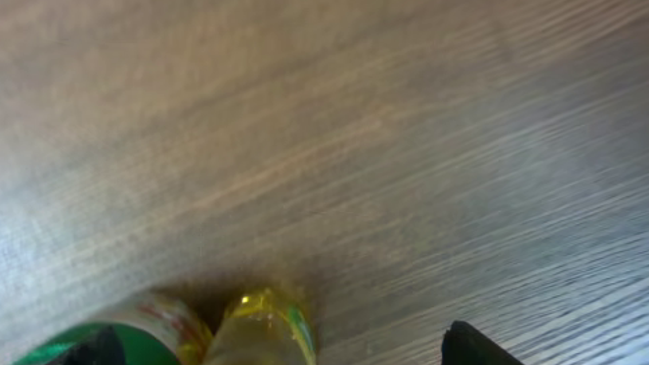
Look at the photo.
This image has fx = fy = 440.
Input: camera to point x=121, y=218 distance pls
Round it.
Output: ~21 centimetres
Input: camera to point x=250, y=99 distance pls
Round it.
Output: ~22 centimetres
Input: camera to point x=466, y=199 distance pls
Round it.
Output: ~23 centimetres
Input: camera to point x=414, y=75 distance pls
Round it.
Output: ~23 centimetres
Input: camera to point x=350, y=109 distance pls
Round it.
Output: ~23 centimetres
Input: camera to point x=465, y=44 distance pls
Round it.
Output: ~23 centimetres
